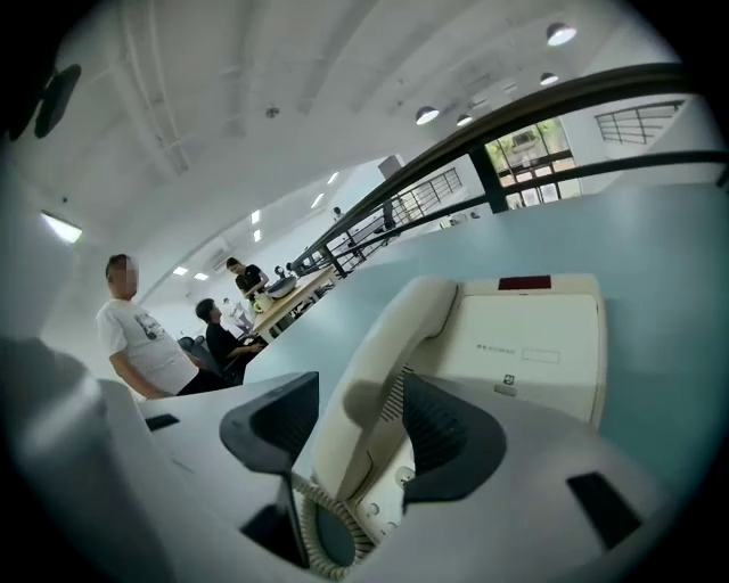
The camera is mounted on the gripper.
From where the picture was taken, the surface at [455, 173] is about 5.9 meters away.
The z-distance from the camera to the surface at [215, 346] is 1.3 meters.
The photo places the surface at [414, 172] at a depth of 0.6 meters.
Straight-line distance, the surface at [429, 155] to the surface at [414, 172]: 0.1 meters.
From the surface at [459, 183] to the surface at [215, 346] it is 8.8 meters.
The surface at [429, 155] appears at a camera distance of 0.5 meters.
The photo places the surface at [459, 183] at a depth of 6.1 meters.
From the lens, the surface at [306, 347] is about 0.4 meters away.
